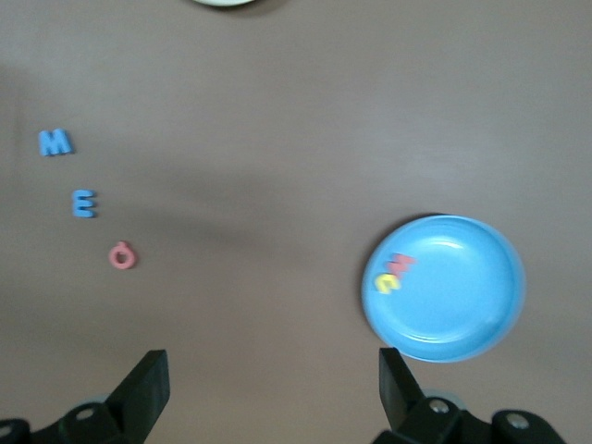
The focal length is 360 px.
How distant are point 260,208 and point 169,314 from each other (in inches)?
7.86

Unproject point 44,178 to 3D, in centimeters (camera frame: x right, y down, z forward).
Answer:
(-34.2, -6.1, 47.9)

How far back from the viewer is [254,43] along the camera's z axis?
1.443 ft

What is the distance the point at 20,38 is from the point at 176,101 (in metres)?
0.211

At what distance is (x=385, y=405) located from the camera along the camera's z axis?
0.140 meters

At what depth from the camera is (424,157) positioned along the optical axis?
0.453 metres

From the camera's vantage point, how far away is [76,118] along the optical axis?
0.464m

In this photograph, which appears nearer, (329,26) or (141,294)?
(329,26)

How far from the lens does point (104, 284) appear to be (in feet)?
1.641

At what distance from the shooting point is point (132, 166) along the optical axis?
1.546 feet

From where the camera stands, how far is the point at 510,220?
18.13 inches

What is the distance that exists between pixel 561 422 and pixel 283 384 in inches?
15.58

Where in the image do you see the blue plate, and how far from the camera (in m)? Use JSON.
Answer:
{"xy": [462, 296], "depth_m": 0.474}

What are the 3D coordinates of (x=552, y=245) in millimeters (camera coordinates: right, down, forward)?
(332, 29, 463)

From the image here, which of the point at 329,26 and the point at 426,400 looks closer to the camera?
the point at 426,400

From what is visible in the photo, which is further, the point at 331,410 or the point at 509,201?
the point at 331,410

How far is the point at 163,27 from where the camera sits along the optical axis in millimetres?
441

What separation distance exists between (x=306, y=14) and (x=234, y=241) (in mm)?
299
